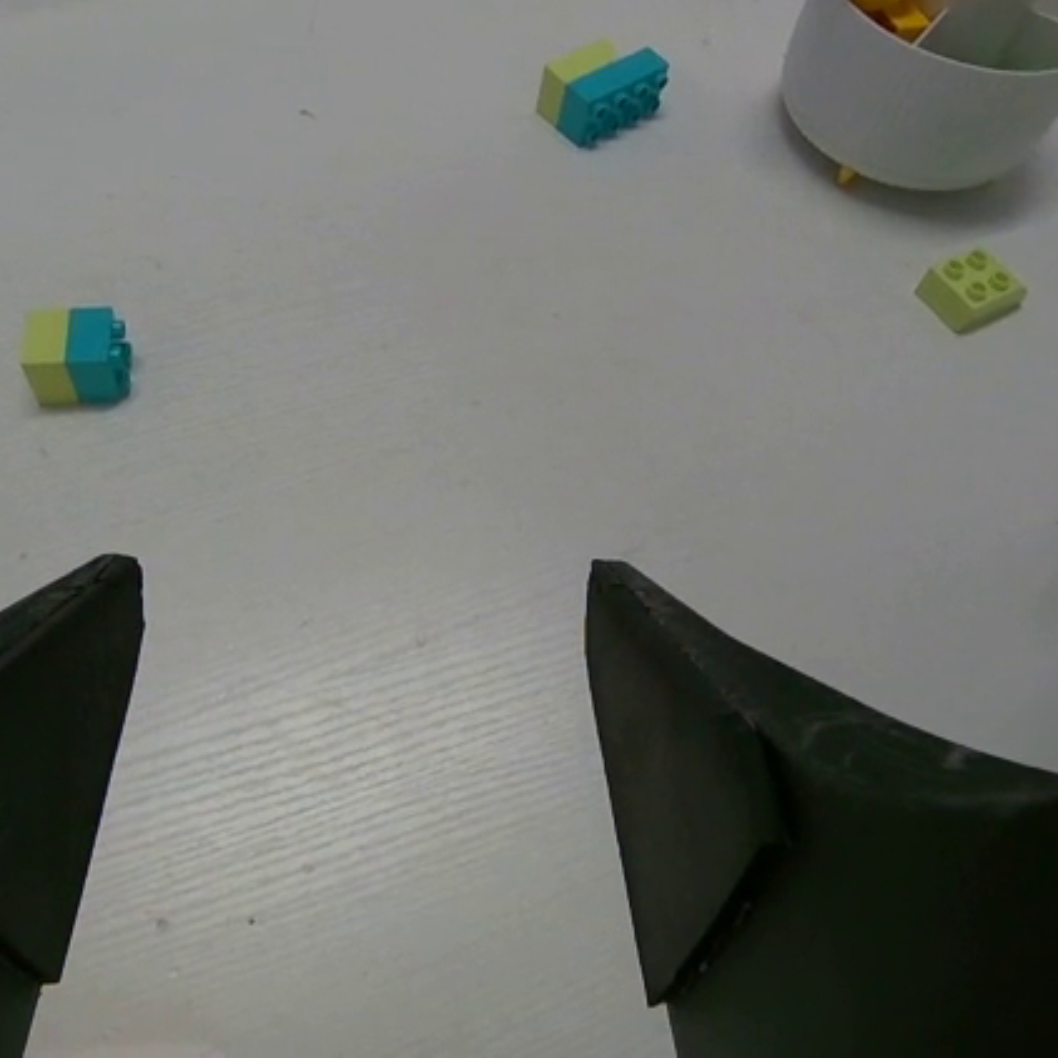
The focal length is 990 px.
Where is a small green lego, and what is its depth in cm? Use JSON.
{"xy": [968, 292], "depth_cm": 49.1}
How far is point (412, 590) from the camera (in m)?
0.419
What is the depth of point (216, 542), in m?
0.428
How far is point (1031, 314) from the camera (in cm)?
51.2
